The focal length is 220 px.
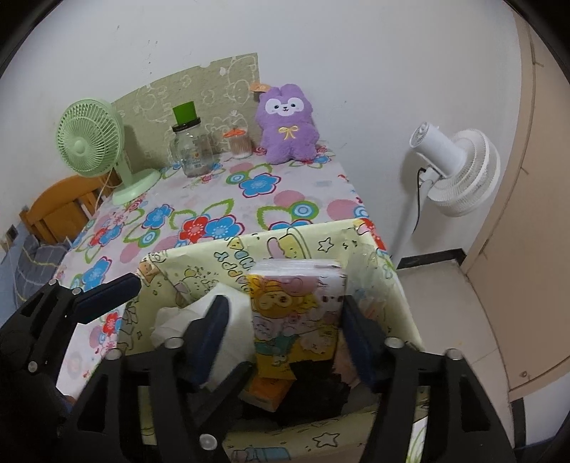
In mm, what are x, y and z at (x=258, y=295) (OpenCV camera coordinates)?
(-12, 25, 106)

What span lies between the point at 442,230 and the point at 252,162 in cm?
97.3

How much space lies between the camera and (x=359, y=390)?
144mm

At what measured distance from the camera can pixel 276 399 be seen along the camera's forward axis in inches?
4.47

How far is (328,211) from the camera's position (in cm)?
34.0

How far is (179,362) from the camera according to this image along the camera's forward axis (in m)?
0.066

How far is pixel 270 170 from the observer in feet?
1.520

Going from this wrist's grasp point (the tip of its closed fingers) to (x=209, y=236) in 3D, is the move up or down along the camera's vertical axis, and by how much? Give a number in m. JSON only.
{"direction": "up", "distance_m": 0.049}

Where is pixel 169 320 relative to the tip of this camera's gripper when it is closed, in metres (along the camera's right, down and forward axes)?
(-0.079, 0.016, 0.000)

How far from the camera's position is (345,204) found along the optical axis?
0.348 meters

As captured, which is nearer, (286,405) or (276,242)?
(286,405)

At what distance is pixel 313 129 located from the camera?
1.505 feet

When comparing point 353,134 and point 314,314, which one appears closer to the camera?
point 314,314

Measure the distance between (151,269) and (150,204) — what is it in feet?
1.178

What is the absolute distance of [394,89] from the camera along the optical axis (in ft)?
1.509

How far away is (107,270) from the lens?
302 mm

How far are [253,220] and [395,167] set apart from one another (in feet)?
1.874

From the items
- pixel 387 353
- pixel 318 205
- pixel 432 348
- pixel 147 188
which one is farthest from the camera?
pixel 432 348

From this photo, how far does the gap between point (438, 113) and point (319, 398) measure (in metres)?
0.809

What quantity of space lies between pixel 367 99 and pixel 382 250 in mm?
565

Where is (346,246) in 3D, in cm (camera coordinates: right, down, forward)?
(5.4, 0.2, 18.2)

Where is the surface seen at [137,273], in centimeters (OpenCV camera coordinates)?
(-12.1, 2.4, 15.2)

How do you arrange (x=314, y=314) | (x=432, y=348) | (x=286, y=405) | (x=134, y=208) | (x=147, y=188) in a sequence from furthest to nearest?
1. (x=432, y=348)
2. (x=147, y=188)
3. (x=134, y=208)
4. (x=286, y=405)
5. (x=314, y=314)

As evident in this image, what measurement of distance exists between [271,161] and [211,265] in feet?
1.197

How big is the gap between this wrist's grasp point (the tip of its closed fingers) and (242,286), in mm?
78

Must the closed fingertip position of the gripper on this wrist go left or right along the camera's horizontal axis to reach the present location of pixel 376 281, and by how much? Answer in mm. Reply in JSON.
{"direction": "right", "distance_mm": 61}

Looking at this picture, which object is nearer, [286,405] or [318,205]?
[286,405]
